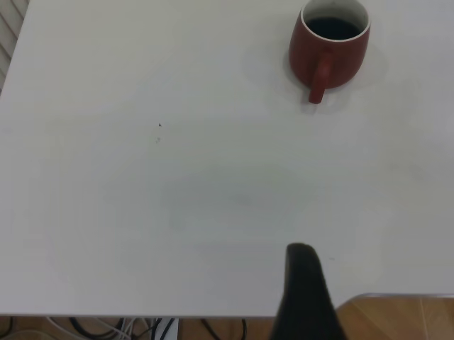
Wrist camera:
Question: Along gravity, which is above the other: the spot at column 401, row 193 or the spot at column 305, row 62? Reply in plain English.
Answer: The spot at column 305, row 62 is higher.

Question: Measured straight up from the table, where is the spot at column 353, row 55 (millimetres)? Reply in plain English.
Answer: It's 74 millimeters up.

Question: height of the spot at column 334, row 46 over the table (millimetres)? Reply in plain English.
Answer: It's 94 millimeters up.

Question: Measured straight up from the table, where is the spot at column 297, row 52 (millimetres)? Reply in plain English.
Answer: It's 53 millimeters up.

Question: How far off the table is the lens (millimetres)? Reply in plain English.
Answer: The camera is at 467 millimeters.

